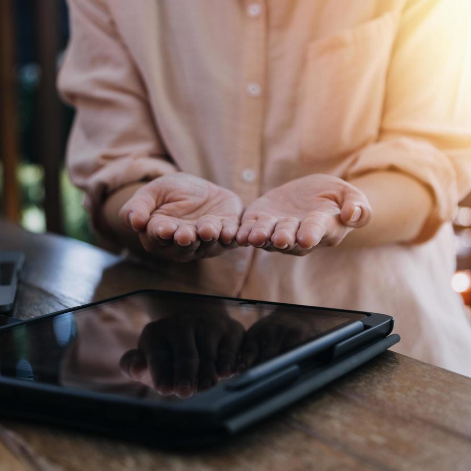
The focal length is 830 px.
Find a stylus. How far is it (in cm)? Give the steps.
Position in the image: (295, 356)
Edge pixels: (228, 387), (362, 323)
Span in the image = √((362 - 228)² + (387 - 323)²) = 148 px
True span ≈ 7.9 cm
Depth = focal length · true span / span in the image = 830 · 7.9 / 148 = 44.3 cm
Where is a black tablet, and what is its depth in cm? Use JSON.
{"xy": [149, 364], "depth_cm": 45.1}
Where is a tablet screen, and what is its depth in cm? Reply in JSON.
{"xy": [142, 345], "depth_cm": 48.4}
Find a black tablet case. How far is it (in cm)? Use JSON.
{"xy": [138, 426], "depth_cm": 40.6}
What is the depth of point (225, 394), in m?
0.403
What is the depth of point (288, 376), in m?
0.434
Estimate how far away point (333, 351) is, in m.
0.473
